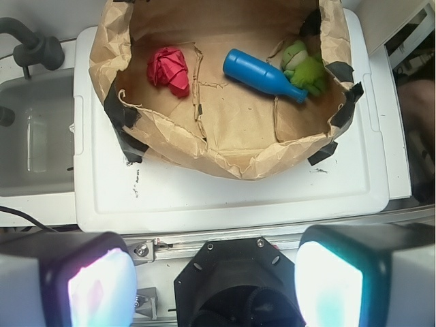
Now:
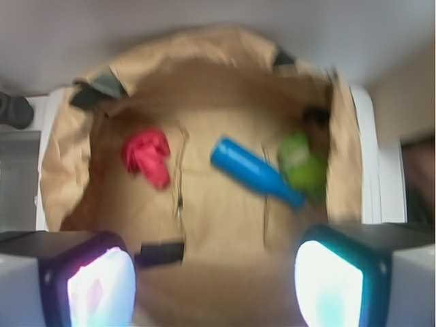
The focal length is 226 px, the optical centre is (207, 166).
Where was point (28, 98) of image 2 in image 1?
[59, 42]
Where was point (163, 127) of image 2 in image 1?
[180, 48]
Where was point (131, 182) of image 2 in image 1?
[156, 97]
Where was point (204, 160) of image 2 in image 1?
[218, 74]
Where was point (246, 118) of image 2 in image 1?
[251, 37]
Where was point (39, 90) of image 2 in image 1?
[68, 36]
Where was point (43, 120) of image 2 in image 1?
[75, 58]
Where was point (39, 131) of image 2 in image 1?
[72, 68]
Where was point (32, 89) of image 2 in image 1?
[62, 35]
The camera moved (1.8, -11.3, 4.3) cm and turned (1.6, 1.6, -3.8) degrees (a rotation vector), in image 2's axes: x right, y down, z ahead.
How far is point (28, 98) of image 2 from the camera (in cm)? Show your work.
Same point in image 1: (59, 42)
Lens distortion: too large to triangulate
Estimated depth ≈ 30.4 cm
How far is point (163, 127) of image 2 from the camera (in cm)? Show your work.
Same point in image 1: (180, 48)
Lens distortion: small
With the camera's turn undone = (180, 48) rotated by (-1.6, -1.6, 3.8) degrees = (182, 54)
Shift in y = 54 - 127 = -73 px
Pixels from centre = 54 - 166 = -112 px
Depth = (focal length * move down - pixels from centre * move ahead) / shift = (226 * (-11.3) - (-112) * 4.3) / (-73) = (-2553.8 - (-481.6)) / (-73) = -2072.2 / (-73) = 28.4 cm
